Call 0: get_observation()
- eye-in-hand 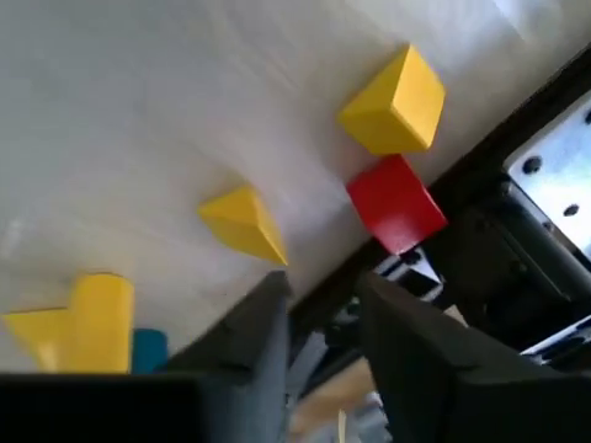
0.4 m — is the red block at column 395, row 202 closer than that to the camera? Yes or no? yes
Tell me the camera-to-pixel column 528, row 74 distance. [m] about 0.172 m
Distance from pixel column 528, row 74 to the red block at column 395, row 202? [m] about 0.079 m
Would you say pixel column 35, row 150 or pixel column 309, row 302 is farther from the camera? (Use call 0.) pixel column 309, row 302
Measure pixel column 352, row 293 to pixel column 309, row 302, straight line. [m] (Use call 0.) about 0.035 m
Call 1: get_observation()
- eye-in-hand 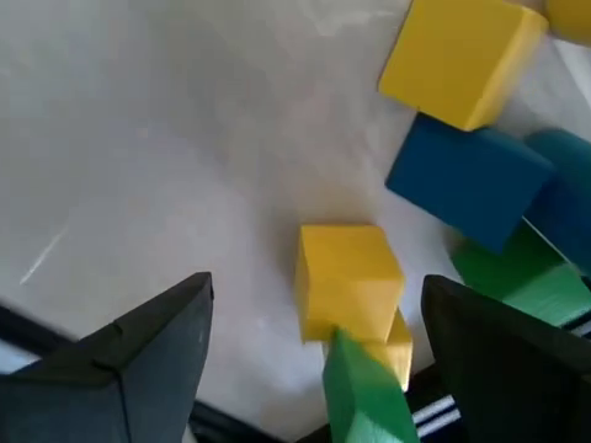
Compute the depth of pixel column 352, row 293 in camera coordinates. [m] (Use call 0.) about 0.217 m
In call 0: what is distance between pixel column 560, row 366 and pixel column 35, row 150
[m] about 0.213 m
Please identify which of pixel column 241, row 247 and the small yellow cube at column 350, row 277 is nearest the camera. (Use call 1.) the small yellow cube at column 350, row 277
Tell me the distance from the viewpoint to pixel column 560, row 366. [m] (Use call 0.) about 0.145 m
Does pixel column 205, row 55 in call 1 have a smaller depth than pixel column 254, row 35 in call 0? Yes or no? yes
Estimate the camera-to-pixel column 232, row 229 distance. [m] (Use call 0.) about 0.175 m
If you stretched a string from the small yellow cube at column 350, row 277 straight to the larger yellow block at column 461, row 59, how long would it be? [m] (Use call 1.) about 0.069 m
